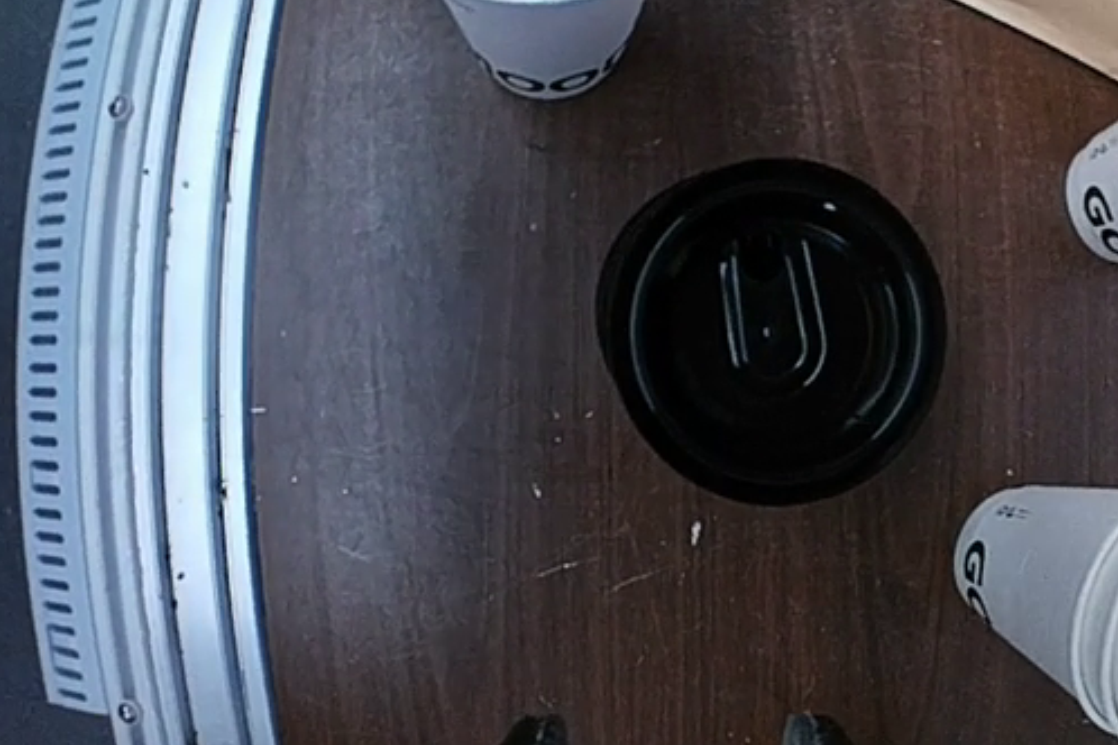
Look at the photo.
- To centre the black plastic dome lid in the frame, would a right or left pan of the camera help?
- right
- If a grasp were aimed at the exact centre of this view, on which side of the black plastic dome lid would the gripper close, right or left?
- left
